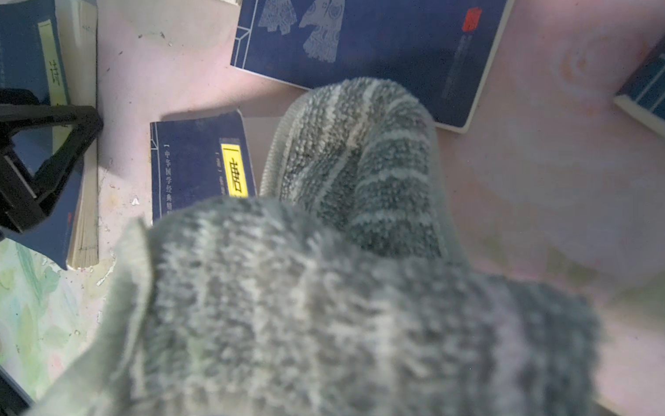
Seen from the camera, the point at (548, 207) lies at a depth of 12.6 cm.
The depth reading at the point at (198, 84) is 18.9 cm.
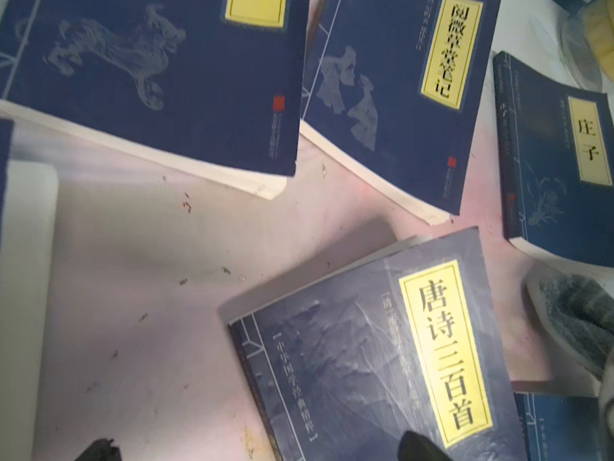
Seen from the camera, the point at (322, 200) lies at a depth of 20.0 cm.
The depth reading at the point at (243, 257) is 16.3 cm.
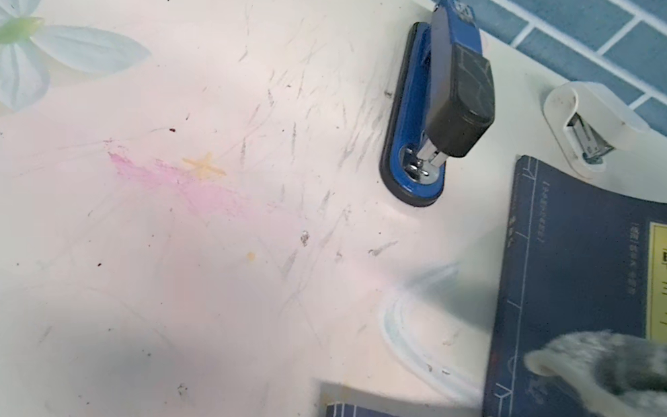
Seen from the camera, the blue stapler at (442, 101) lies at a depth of 25.9 cm.
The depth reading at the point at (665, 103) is 47.2 cm.
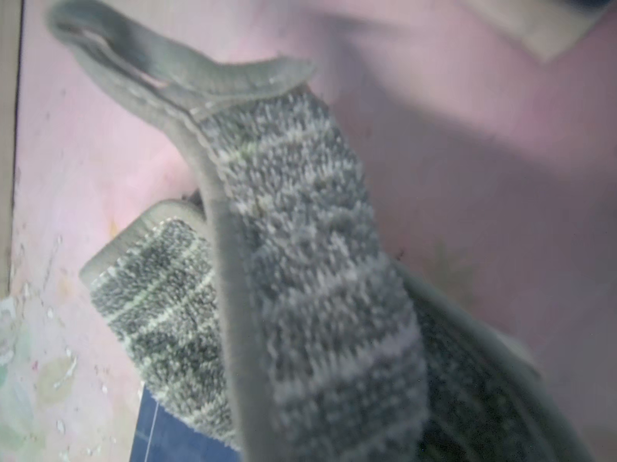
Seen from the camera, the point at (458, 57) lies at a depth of 8.0 cm.
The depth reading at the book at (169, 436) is 7.7 cm.
